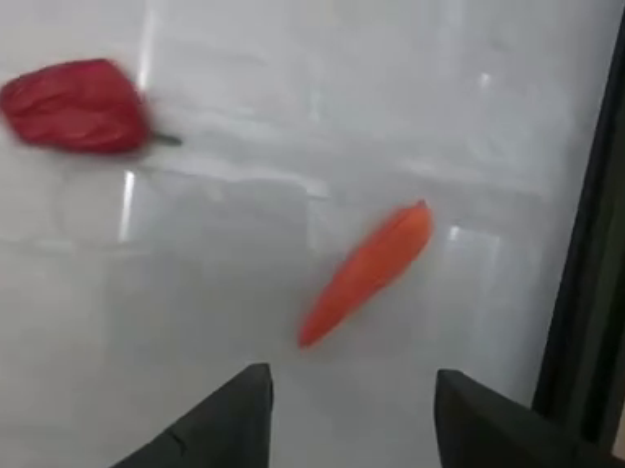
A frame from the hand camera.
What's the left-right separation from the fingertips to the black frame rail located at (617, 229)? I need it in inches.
3.4 inches to the right to line up with the black frame rail located at (617, 229).
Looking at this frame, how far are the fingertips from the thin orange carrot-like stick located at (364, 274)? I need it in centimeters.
5.9 centimeters.
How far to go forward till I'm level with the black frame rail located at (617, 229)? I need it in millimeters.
67 millimeters or so.
